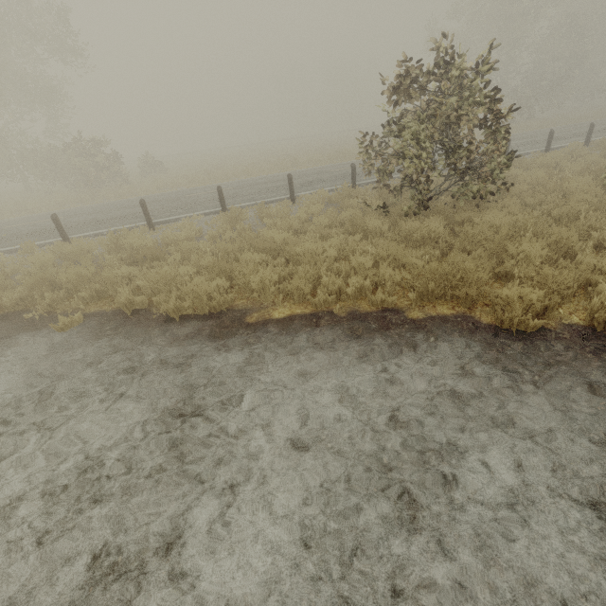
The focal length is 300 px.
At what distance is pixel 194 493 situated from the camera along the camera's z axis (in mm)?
2924

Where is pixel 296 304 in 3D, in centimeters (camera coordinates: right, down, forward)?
(-11, 3, 549)

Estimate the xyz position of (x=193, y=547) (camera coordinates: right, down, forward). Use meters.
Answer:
(-0.92, 2.06, 2.55)

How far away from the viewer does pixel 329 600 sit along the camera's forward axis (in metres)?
2.19

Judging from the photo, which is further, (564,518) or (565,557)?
(564,518)

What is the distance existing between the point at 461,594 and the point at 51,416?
15.9 feet

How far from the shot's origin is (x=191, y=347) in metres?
4.82

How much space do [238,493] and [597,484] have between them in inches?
124

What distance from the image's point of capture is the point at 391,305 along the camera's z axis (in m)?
5.06

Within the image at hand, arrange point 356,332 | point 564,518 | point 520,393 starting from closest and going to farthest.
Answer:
point 564,518 < point 520,393 < point 356,332

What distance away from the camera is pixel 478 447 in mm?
2975

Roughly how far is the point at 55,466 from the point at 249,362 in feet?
7.93

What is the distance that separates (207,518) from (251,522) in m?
0.41

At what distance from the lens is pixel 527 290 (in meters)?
4.10

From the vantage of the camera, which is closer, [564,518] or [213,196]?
[564,518]

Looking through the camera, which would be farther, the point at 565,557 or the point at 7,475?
the point at 7,475

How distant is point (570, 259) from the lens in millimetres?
5504

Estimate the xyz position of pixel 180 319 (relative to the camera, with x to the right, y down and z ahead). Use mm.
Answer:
(-2245, 303, 5547)

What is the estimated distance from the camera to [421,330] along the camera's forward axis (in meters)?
4.49

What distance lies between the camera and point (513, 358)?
12.6 feet

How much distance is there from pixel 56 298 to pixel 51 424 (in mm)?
3700

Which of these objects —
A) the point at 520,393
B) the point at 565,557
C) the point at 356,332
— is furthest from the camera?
the point at 356,332

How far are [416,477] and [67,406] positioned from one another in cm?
443
